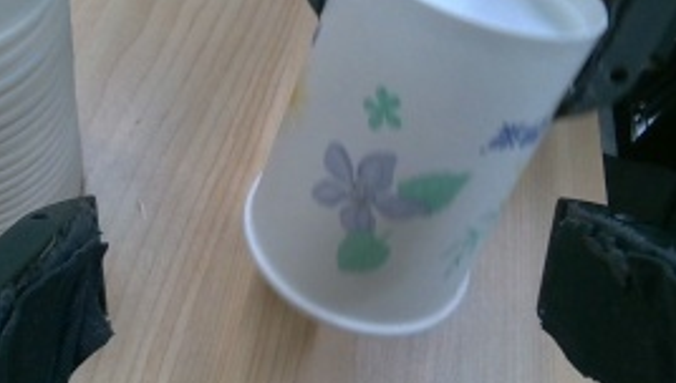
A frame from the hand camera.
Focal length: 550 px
Query: Camera distance of pixel (18,263)? I need it in centimeters. Roughly is fine.
Result: 7
Query: Could you check if the printed violet flower @ (359,190) is closer to the camera than 20 centimetres? (yes/no)
Result: Yes
Query: As seen in the photo, which lies farther from the camera: pixel (543,217) or pixel (177,288)?
Result: pixel (543,217)
